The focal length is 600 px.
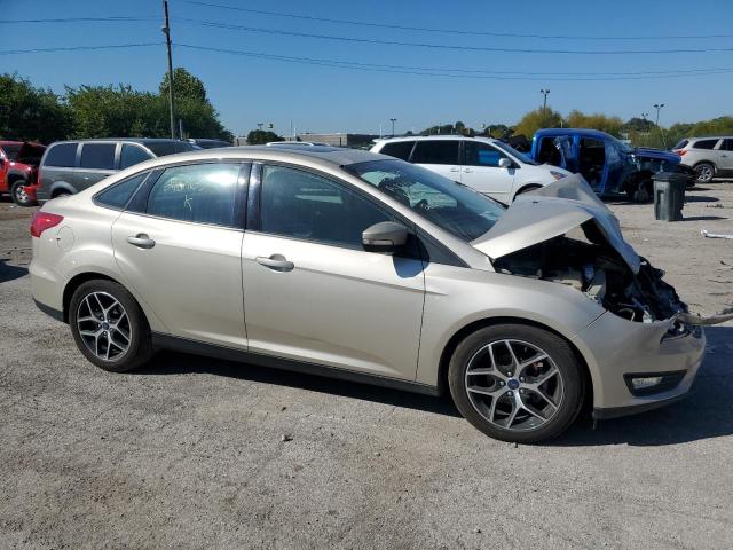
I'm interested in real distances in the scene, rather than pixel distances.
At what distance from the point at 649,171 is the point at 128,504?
17281mm

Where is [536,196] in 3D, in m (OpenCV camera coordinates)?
(1.25, -0.58, 4.44)

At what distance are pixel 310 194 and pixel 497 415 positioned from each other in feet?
5.83

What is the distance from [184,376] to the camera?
14.7ft

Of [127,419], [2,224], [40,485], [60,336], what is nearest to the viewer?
[40,485]

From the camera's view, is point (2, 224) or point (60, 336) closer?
point (60, 336)

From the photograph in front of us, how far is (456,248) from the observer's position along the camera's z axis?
351 cm

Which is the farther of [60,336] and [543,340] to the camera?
[60,336]

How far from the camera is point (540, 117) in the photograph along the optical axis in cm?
6775

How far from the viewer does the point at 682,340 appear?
3414 millimetres

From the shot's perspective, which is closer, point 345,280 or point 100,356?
point 345,280

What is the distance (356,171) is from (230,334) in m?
1.37

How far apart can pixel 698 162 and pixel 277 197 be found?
22693 millimetres

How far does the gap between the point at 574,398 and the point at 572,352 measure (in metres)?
0.26

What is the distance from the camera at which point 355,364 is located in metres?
3.74

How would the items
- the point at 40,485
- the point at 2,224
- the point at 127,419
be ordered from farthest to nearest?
the point at 2,224, the point at 127,419, the point at 40,485

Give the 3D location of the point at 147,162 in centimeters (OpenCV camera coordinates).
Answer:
(-164, -85, 451)

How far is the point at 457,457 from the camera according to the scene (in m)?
3.33

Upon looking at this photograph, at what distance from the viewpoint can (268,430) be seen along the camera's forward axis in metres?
3.66

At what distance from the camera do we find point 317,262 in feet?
12.1

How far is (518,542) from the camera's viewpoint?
2.63 metres

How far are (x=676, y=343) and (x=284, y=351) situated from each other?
233 cm

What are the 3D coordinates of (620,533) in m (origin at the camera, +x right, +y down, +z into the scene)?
(1.13, 1.15, 2.68)
